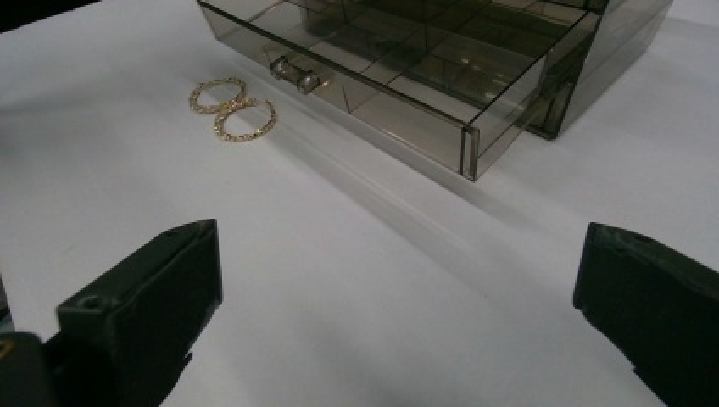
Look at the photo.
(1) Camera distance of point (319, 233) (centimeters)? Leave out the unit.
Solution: 18.7
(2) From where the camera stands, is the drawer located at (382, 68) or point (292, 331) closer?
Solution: point (292, 331)
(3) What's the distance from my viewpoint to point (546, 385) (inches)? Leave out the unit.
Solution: 5.1
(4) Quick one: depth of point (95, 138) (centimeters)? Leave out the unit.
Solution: 26.6
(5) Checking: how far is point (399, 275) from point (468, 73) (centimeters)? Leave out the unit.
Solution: 13.9
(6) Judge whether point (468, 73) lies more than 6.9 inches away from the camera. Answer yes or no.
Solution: Yes
